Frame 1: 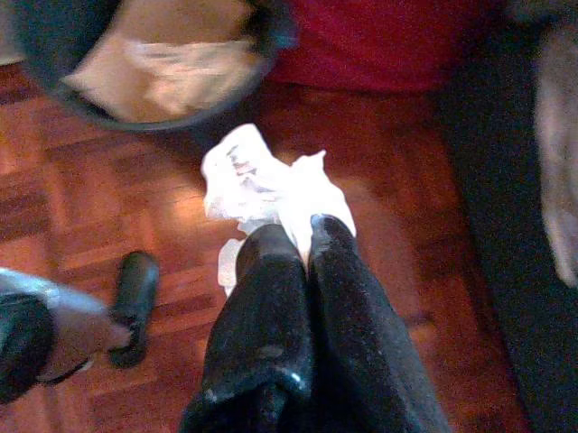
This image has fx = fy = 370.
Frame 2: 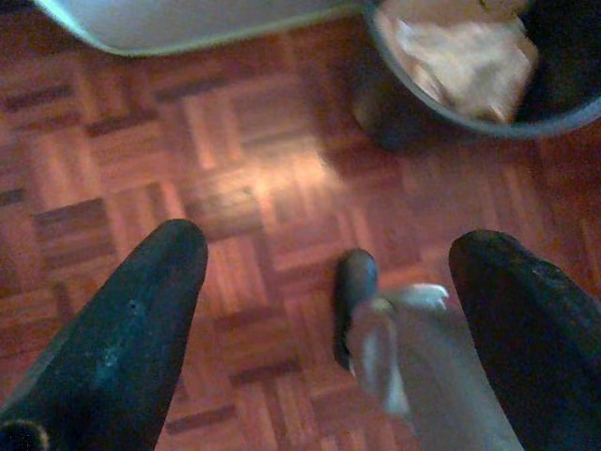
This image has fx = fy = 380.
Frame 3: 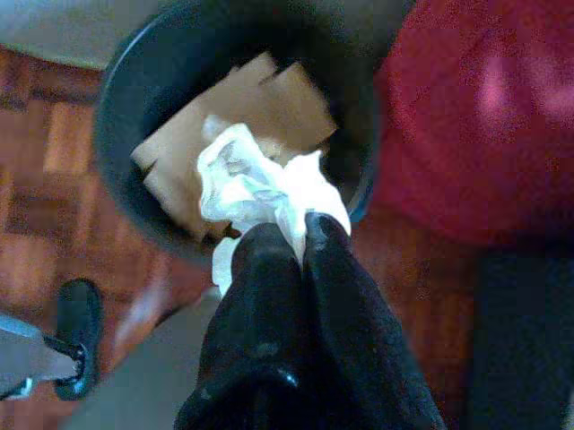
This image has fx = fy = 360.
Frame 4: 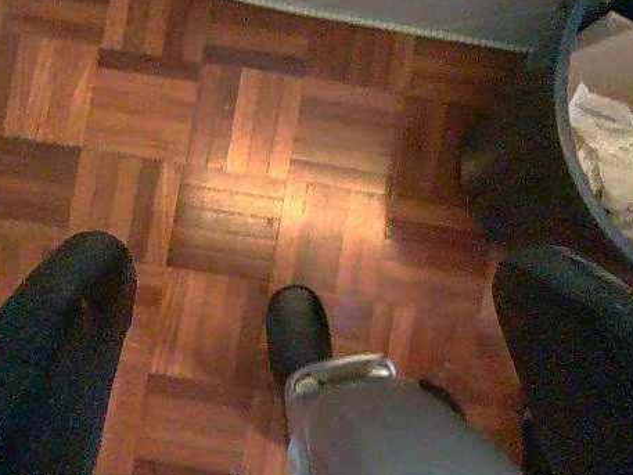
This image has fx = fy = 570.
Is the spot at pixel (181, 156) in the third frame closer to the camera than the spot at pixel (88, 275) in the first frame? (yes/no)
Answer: yes
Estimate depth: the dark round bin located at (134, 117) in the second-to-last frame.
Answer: 0.417 metres
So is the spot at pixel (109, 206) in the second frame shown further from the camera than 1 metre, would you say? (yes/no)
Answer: no
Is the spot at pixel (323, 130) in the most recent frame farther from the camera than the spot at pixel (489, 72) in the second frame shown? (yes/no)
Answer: yes
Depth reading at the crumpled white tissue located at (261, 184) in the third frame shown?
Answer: 0.098 metres
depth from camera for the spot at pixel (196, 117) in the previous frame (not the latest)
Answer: 0.458 metres
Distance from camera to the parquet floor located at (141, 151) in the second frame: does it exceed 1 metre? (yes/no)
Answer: no
